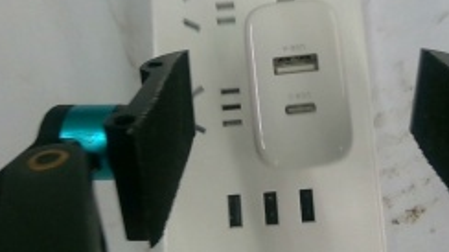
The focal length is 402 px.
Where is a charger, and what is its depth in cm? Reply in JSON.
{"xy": [298, 85], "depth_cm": 16.0}
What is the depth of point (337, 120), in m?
0.158
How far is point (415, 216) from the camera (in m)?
0.181
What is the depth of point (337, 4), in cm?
16.4
